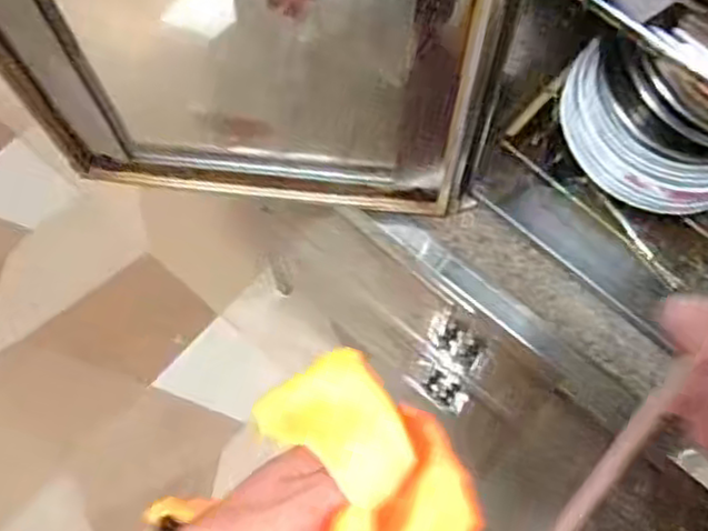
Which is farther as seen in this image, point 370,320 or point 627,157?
point 370,320

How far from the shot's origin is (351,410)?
390mm

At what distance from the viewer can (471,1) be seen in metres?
0.546

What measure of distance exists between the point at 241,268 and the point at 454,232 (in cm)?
78.1

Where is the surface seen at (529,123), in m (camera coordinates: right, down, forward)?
(0.179, -0.143, 0.774)

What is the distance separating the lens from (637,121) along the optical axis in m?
0.671

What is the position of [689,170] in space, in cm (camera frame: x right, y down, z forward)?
(29.3, -8.3, 65.8)

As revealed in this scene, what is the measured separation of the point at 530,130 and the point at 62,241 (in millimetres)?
1075

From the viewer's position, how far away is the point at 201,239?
1.561 meters

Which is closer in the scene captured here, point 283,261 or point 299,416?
point 299,416

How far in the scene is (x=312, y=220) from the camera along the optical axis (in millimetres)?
1499

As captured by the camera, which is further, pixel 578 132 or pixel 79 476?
pixel 79 476

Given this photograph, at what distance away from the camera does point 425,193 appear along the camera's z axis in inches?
32.46

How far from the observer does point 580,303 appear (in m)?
0.838

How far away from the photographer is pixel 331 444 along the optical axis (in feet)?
1.285

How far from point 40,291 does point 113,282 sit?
144mm

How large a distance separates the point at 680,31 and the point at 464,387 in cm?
75.1

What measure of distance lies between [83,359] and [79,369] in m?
0.022

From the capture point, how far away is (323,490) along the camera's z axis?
398mm

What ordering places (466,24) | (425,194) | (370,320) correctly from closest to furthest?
(466,24) → (425,194) → (370,320)

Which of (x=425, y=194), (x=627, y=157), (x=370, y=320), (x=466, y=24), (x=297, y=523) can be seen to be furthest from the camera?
(x=370, y=320)

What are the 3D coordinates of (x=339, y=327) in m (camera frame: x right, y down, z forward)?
(-0.028, 0.125, 1.515)

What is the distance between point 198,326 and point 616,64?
1.094m
